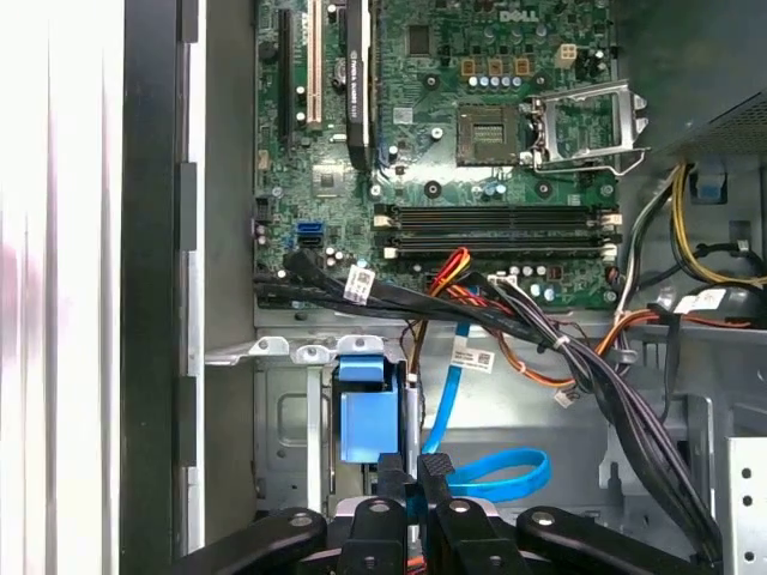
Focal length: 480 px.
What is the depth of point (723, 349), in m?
0.220
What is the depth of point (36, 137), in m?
0.342
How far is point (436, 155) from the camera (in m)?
0.323
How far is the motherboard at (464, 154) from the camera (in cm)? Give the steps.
Actual size: about 22.2 cm
Opposite edges: (257, 154), (595, 154)
Apparent size = 595 - 257 = 338 px
Depth = focal length * actual size / apparent size = 480 * 22.2 / 338 = 31.5 cm
